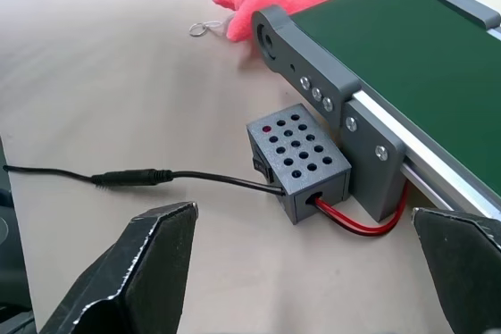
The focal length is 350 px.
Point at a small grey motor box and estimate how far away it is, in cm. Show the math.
Position in the image: (298, 164)
Edge pixels: (268, 181), (330, 139)
Apparent span = sqrt((330 - 268)^2 + (181 - 139)^2) = 75 px
True span: about 4.3 cm
Distance = focal length * true span / apparent span = 350 * 4.3 / 75 = 20.1 cm
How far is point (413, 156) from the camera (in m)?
0.156
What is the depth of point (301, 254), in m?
0.198
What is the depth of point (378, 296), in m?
0.182
